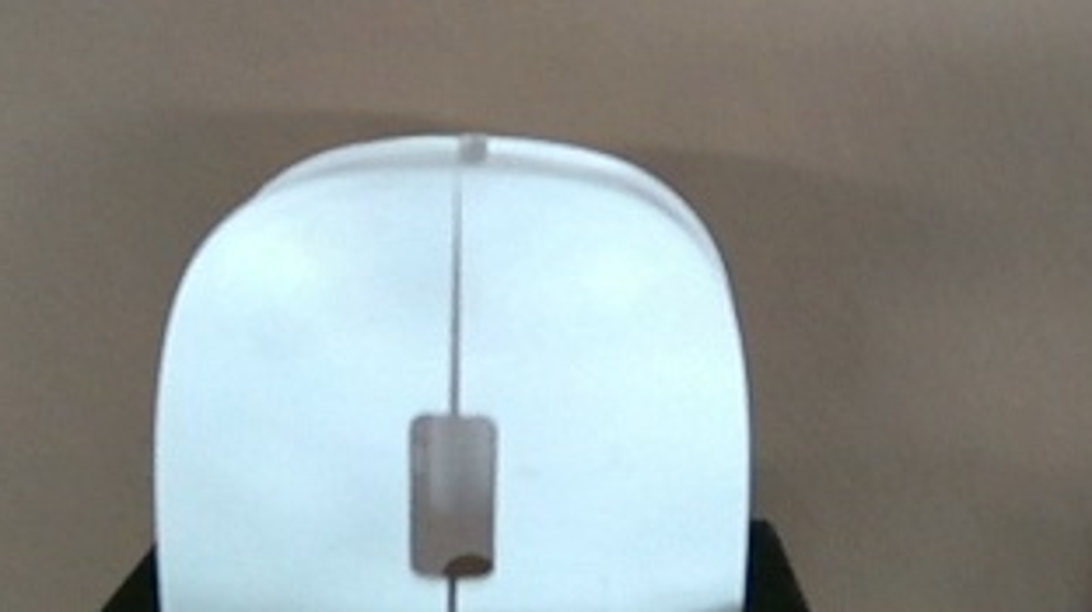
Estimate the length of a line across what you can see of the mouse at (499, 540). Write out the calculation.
True size ≈ 5.5 cm
Opposite edges: (159, 540), (743, 540)
Size in pixels = 743 − 159 = 584 px
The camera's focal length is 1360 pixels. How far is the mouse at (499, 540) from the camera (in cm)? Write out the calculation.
Depth = focal length × true size / size in pixels = 1360 × 5.5 / 584 = 12.8 cm
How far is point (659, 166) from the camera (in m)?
0.162
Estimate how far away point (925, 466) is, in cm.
16.6
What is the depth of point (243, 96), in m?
0.163
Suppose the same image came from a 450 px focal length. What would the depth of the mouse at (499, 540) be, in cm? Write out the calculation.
Depth = focal length × true size / size in pixels = 450 × 5.5 / 584 = 4.2 cm
